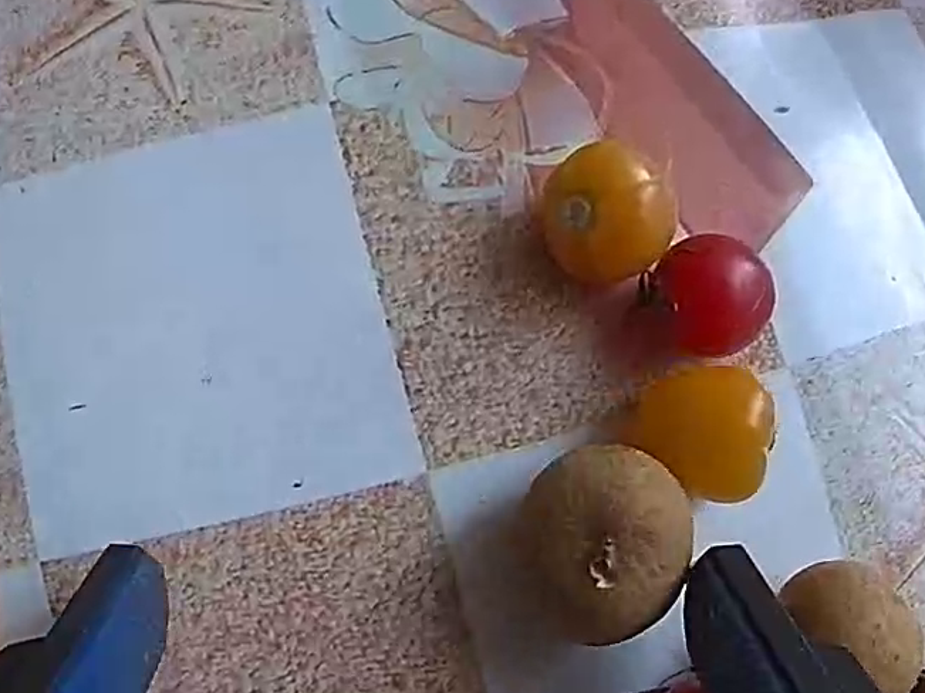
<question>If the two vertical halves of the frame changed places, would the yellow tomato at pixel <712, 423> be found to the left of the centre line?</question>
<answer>yes</answer>
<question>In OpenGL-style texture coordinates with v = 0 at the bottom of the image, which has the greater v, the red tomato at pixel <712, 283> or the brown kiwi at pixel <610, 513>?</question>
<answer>the red tomato</answer>
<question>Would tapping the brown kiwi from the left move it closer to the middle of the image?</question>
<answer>no</answer>
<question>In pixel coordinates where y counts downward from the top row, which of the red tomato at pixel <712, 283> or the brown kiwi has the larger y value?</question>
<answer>the brown kiwi</answer>
